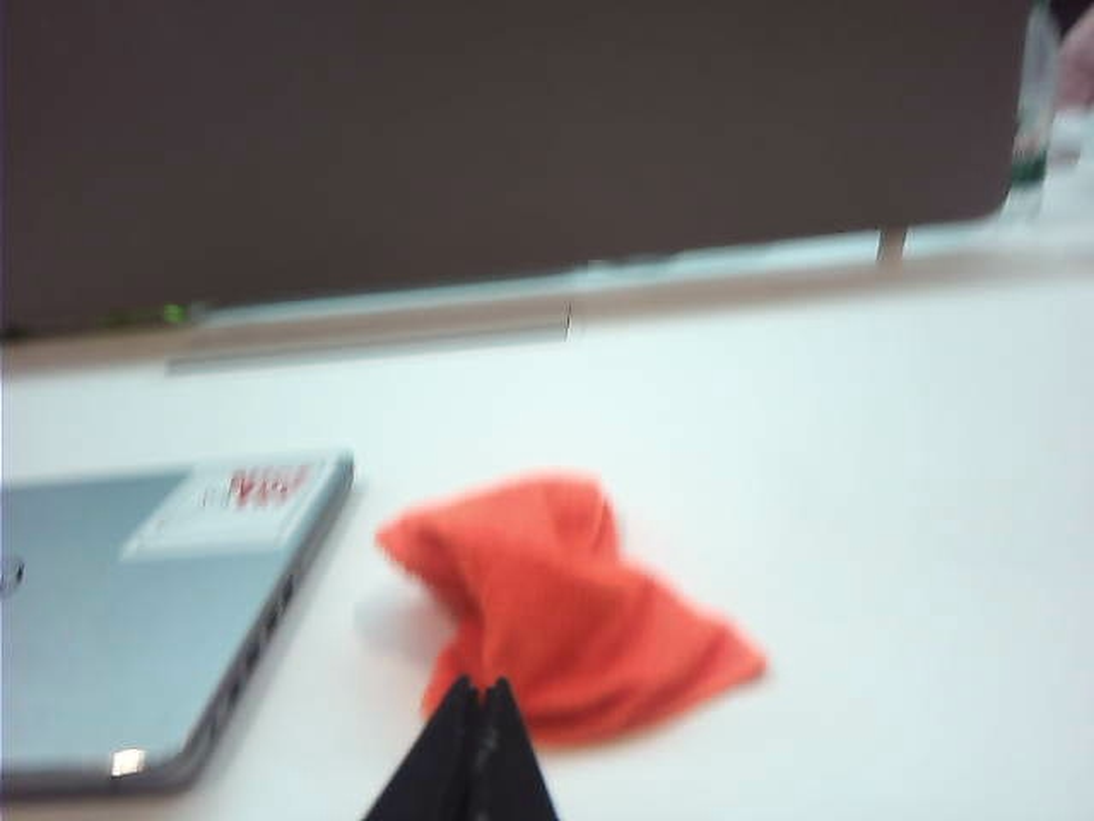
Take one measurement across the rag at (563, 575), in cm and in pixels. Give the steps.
Real span ≈ 11.9 cm
Edges: (536, 475), (610, 740)
Span in pixels = √((610 - 536)² + (740 - 475)²) = 275 px
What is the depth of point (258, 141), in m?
0.744
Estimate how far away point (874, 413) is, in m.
0.481
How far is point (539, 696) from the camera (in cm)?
28.4
